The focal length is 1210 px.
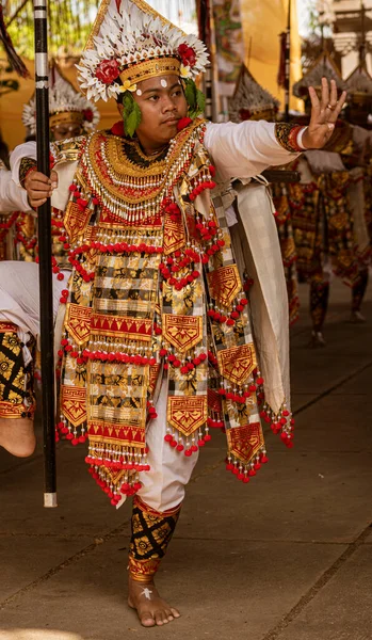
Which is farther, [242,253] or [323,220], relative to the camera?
[323,220]

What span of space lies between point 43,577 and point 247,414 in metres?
0.96

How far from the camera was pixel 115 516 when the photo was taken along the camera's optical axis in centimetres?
478

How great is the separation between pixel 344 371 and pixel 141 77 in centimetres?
482

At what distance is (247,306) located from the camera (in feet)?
12.5

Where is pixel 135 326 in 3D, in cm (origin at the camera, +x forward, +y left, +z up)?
(359, 15, -2)

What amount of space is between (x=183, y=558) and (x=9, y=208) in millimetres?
1367

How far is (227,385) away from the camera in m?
3.71

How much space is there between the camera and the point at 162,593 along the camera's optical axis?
3902 mm

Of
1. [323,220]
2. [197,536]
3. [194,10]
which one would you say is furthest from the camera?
[323,220]

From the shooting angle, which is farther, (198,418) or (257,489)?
(257,489)

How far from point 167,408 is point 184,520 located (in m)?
1.23

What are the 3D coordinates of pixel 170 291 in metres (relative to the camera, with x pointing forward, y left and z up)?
(3.58, 0.05, 0.08)

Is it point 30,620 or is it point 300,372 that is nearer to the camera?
point 30,620

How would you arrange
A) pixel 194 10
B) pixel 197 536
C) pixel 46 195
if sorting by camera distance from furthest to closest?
pixel 194 10 > pixel 197 536 > pixel 46 195

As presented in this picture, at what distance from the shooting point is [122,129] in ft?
12.5

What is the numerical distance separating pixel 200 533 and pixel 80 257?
131 centimetres

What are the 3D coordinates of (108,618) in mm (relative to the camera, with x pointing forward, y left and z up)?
(3693, 238, -910)

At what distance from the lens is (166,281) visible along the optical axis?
141 inches

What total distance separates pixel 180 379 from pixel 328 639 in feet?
2.81

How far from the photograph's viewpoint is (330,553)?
4.21 meters

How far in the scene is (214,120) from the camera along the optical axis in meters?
8.16

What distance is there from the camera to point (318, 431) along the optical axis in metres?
6.32
